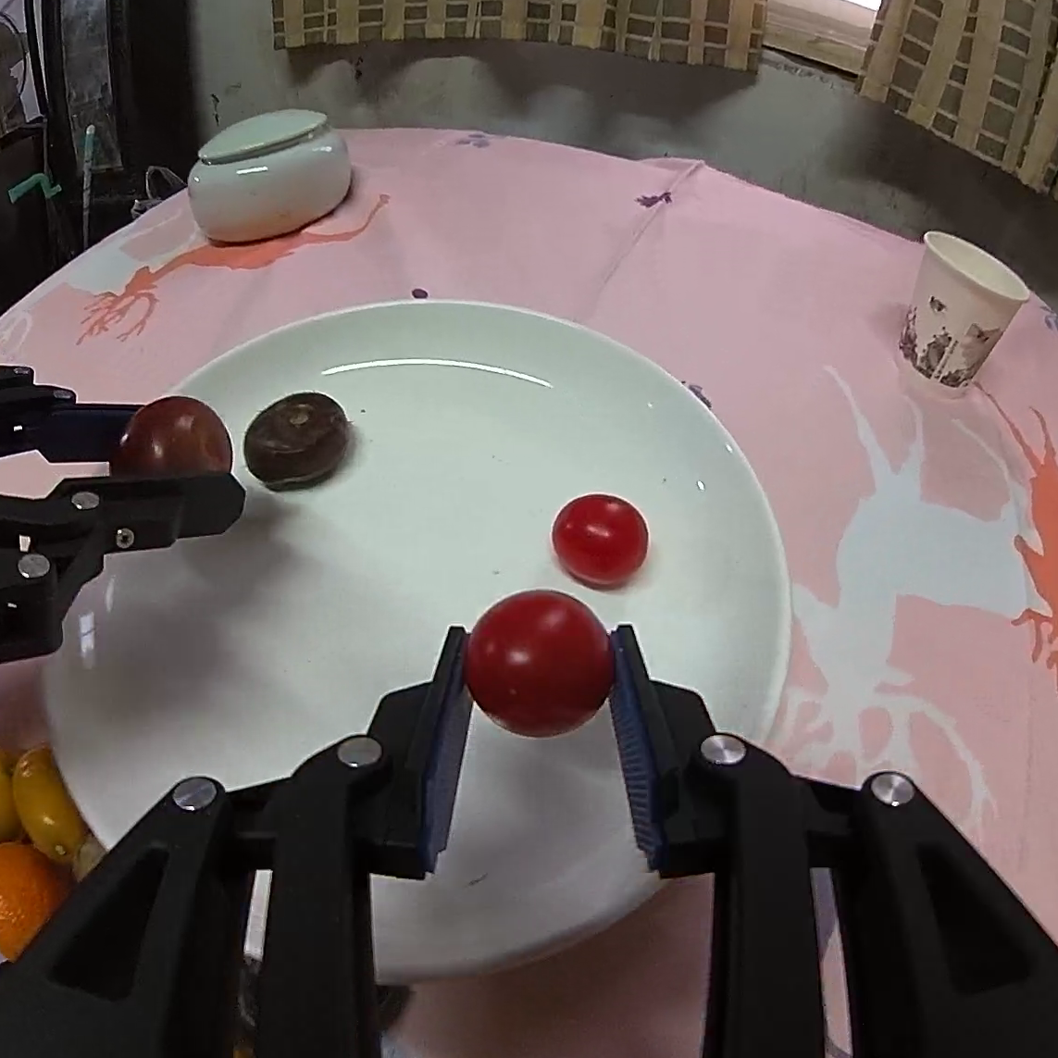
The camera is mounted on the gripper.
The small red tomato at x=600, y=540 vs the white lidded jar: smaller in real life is the small red tomato.
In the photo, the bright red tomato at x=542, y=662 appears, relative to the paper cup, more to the left.
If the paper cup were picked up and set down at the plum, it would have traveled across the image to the left.
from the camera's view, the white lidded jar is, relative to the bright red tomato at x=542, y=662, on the left.
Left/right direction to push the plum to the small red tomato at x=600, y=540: right.
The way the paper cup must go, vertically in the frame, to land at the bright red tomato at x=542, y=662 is down.
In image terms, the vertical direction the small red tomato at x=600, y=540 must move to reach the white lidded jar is up.
